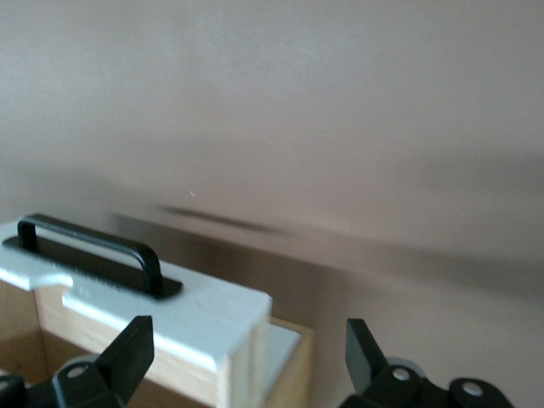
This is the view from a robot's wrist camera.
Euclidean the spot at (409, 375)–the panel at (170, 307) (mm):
184
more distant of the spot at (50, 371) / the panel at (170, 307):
spot at (50, 371)
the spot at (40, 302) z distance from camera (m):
0.384
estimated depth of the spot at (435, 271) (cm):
31.3
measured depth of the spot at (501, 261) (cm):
28.7
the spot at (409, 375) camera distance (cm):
10.2
